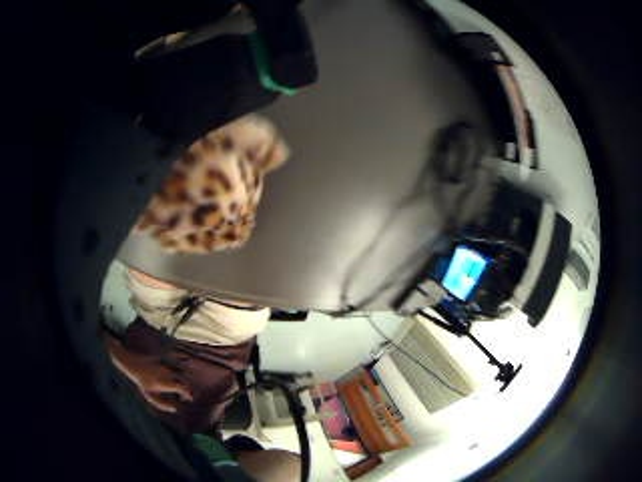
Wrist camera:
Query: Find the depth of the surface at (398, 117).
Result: 12.4 cm
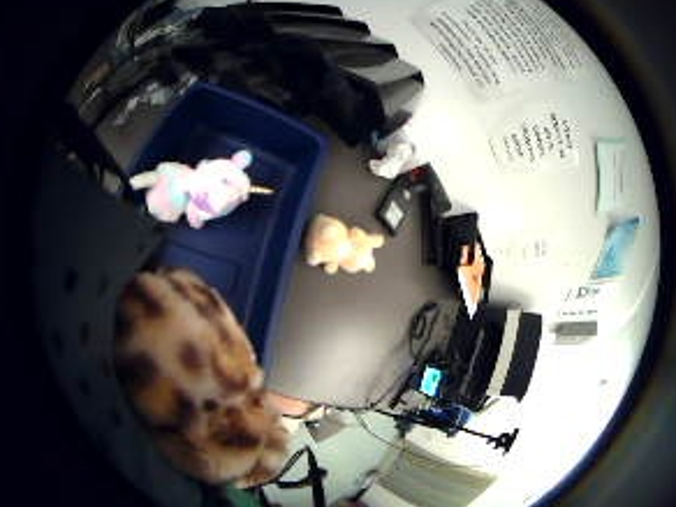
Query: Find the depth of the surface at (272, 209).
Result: 27.6 cm
